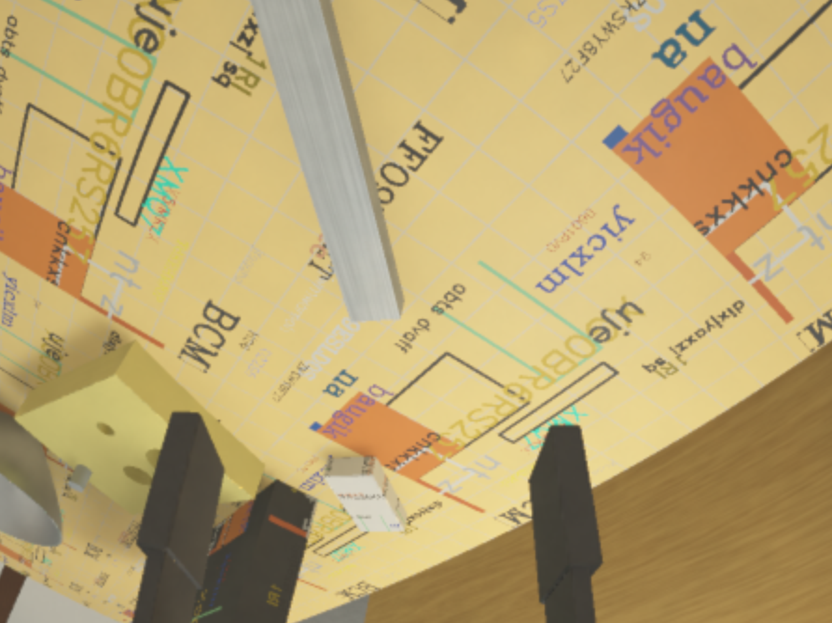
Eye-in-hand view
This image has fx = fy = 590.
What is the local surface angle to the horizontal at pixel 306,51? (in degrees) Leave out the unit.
0

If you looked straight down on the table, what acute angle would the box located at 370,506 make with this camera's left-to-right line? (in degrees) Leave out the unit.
75

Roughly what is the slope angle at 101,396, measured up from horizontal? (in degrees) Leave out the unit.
0

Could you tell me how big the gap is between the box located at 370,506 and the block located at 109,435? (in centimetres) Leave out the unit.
4.4

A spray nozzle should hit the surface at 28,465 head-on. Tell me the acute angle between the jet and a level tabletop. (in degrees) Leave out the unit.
38

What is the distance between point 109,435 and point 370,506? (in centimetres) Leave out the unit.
15.8

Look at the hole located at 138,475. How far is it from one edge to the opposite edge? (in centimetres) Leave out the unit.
2.1

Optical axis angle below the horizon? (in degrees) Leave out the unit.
48

